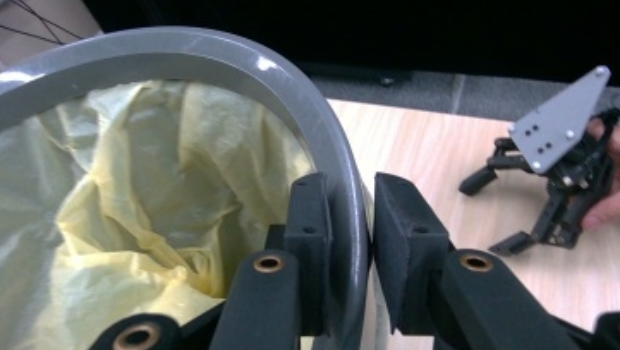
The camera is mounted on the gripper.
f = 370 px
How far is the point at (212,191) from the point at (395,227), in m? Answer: ~0.18 metres
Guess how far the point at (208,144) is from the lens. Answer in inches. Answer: ~8 inches
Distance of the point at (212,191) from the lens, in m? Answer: ~0.24 metres
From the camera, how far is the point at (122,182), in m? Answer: ~0.21 metres
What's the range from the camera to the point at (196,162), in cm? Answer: ~22 centimetres
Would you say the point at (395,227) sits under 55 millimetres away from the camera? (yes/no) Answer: No
